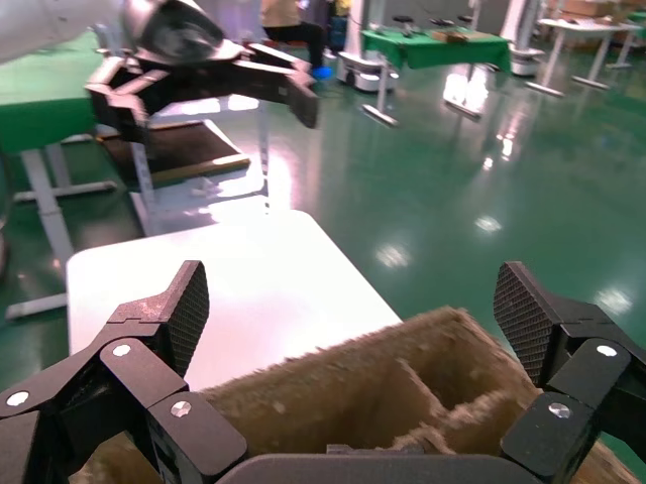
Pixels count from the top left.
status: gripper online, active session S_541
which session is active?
Session S_541

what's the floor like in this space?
It's a glossy green floor that reflects the overhead lights.

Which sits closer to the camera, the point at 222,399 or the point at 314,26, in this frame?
the point at 222,399

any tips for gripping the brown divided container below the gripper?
Grip one wall gently from above, since its edges look rough and fuzzy and could fray.

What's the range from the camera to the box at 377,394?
1.5 feet

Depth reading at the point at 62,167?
7.5 feet

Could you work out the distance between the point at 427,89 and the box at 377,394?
15.1 feet

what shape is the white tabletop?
It looks rectangular with rounded corners.

